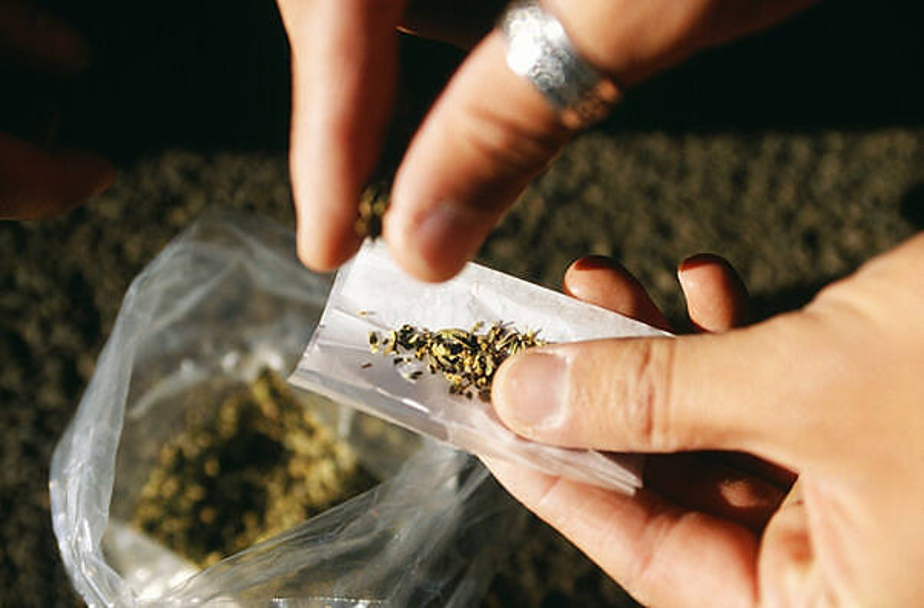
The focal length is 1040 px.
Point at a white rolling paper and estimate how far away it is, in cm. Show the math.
Position in the image: (429, 393)
Edge pixels: (324, 313), (640, 458)
Span in the image = sqrt((640 - 324)**2 + (458 - 313)**2) = 348 px
True span ~ 6.6 cm
Depth = focal length * true span / span in the image = 1040 * 6.6 / 348 = 19.7 cm
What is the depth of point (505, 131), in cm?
15.4
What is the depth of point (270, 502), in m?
0.259
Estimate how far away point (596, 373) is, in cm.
16.6
